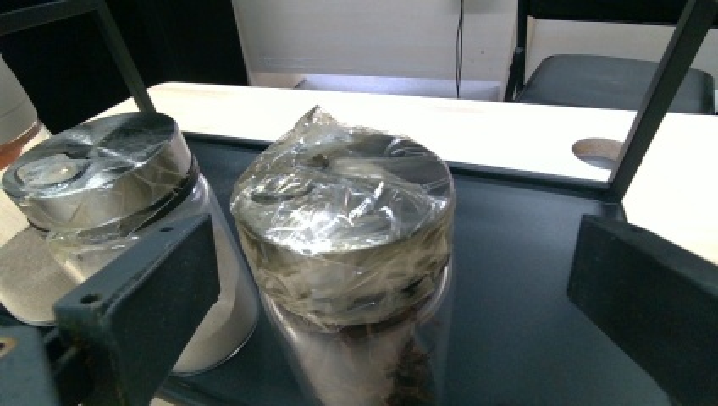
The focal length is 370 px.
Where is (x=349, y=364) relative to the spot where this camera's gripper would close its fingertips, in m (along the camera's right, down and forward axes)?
(-0.012, 0.047, 0.015)

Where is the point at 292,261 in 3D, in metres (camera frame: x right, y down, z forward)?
(-0.018, 0.015, 0.100)

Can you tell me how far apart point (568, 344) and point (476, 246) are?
0.082 meters

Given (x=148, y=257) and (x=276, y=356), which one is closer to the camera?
(x=148, y=257)

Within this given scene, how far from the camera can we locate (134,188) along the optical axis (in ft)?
0.447

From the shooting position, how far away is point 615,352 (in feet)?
0.622

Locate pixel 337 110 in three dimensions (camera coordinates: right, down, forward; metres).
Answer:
(-0.025, -0.120, 0.469)

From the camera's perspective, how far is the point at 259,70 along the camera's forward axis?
69.68 inches

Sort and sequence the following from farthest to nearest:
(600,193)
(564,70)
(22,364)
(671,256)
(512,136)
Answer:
(564,70)
(512,136)
(600,193)
(671,256)
(22,364)

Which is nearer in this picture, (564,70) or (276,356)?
(276,356)

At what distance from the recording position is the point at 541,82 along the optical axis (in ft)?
3.164

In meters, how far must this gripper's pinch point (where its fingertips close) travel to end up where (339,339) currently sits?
0.038

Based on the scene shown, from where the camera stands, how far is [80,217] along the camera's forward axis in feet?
0.436

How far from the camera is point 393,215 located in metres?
0.103

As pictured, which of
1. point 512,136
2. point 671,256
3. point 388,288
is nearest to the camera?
point 671,256

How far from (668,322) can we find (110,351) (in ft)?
0.320

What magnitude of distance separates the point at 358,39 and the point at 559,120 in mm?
1288

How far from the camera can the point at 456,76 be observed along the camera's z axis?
147.0 centimetres

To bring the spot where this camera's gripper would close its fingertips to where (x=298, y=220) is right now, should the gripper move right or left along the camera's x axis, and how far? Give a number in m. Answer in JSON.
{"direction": "left", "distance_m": 0.026}

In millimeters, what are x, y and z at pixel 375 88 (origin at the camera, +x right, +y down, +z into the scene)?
(73, -482, 1521)

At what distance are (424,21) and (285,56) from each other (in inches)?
25.51

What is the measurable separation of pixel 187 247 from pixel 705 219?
14.02 inches

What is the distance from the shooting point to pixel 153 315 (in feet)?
0.223

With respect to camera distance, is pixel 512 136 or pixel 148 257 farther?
pixel 512 136

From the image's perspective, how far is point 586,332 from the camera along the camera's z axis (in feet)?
0.654

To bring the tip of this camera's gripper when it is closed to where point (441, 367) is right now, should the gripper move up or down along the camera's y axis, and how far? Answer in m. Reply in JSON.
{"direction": "down", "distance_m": 0.075}

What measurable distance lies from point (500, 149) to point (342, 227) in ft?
1.006
